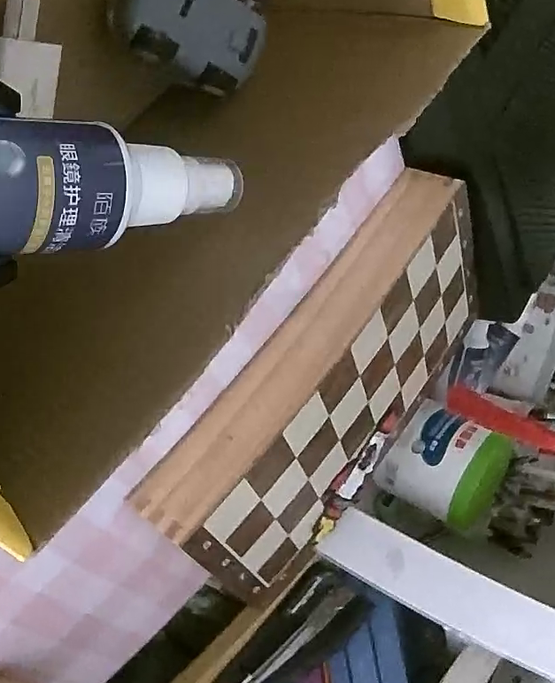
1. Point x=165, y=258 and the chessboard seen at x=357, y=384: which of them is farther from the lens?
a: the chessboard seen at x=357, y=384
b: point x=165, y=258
a: the chessboard seen at x=357, y=384
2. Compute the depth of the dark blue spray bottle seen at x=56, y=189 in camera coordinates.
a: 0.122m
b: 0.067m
a: 0.122m
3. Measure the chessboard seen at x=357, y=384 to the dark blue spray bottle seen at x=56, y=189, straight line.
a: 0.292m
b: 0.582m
a: 0.292m
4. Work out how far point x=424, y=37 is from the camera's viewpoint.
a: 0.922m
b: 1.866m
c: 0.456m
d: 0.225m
d: 0.225m
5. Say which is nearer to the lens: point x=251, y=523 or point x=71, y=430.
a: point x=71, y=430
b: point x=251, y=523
a: point x=71, y=430
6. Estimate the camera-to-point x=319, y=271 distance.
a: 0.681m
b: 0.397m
b: 0.397m
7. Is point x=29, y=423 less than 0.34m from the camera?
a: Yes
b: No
a: Yes
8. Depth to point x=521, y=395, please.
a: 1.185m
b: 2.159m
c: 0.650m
c: 0.650m
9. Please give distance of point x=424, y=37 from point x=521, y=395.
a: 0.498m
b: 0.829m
a: 0.498m
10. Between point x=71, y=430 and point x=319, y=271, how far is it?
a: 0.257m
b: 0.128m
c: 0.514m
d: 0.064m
a: 0.257m
